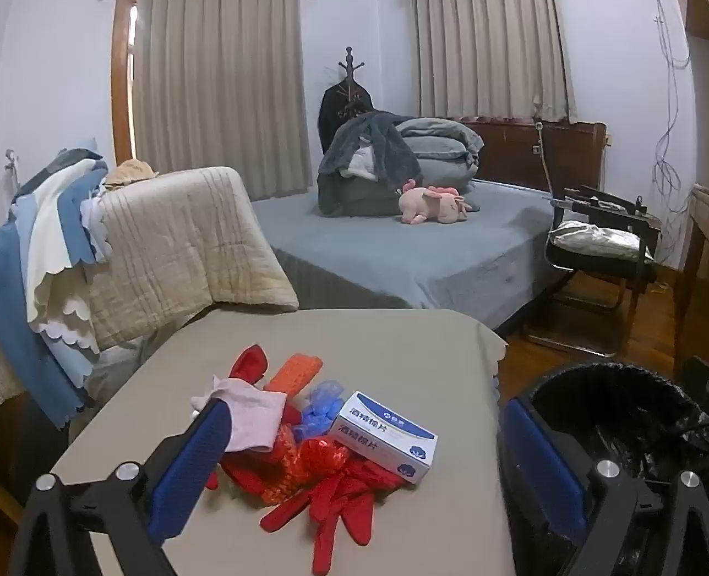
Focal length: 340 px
Prompt: How far from the camera would you say the beige-covered table at (257, 559) is (millimetres)? Don't guess: give unknown if it isn't shown.
Response: 227 mm.

Prompt: the depth at the bed at (410, 246) (millimetres)? Don't guess: give unknown if it isn't shown.
Response: 1098 mm.

Prompt: In this image, is the pink cloth over 500 mm away from the camera? Don't guess: give unknown if it isn't shown.
Response: No.

Prompt: Can you see whether the spot at pixel (543, 478) or the spot at pixel (495, 155) is farther from the camera?
Response: The spot at pixel (495, 155).

